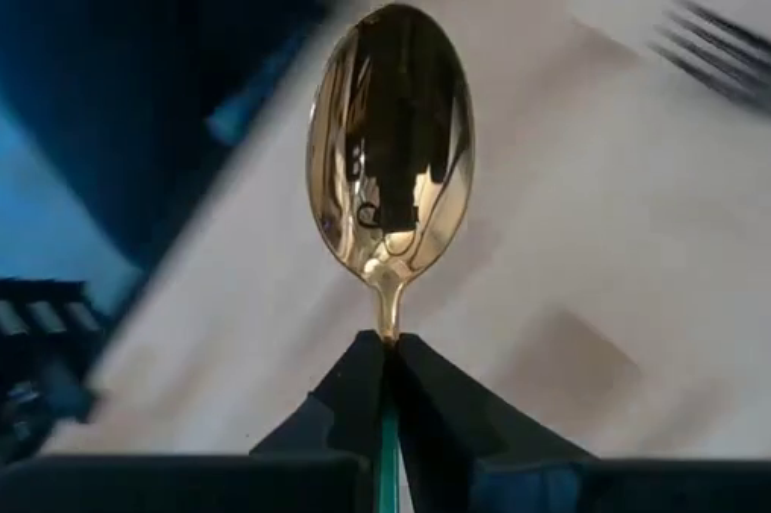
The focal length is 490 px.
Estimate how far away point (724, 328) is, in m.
0.20
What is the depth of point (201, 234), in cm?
30.4
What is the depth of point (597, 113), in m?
0.22
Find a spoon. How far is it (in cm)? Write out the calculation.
Position in the image: (392, 126)
Edge pixels: (307, 175), (471, 175)
Size in pixels = 471 - 307 = 164 px
Real size ≈ 3.7 cm
Distance from the camera = focal length · real size / size in pixels = 490 · 3.7 / 164 = 11.1 cm
